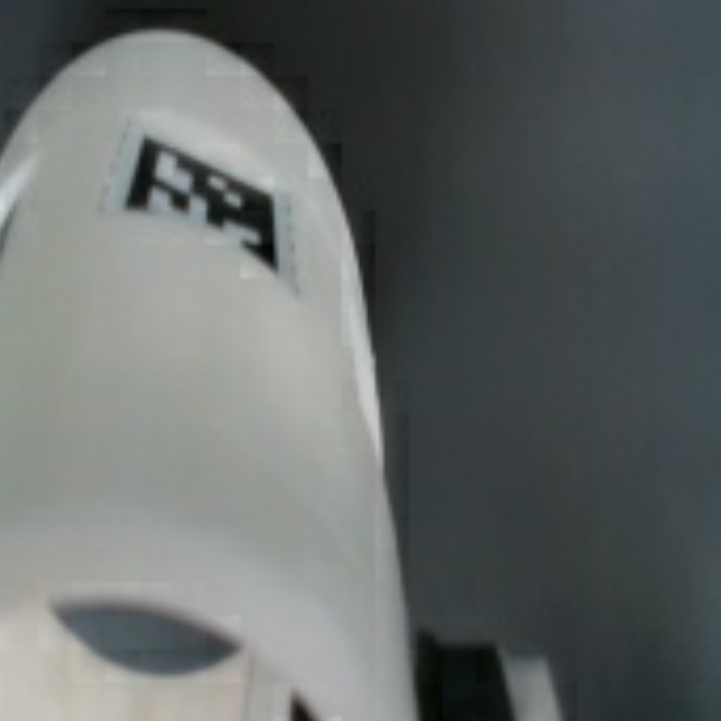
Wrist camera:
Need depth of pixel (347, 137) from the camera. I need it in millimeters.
173 millimeters
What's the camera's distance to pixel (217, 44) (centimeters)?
16.4 centimeters
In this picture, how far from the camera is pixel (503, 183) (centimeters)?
18.2 centimeters
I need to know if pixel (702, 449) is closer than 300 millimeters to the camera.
Yes
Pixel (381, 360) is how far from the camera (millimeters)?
184 millimeters
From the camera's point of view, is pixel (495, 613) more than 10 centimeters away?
Yes
